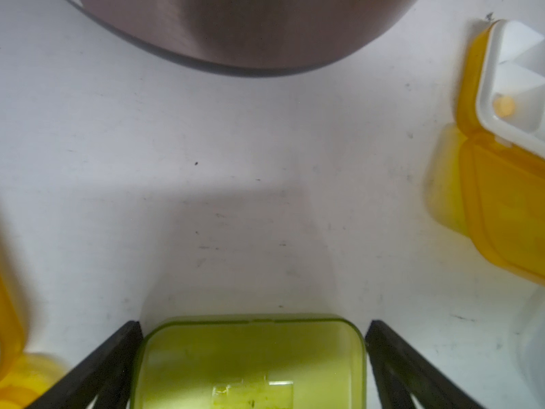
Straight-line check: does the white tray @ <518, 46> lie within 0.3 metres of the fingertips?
yes
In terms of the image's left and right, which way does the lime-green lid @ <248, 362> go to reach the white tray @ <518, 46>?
right
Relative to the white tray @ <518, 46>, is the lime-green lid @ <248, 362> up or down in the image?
down
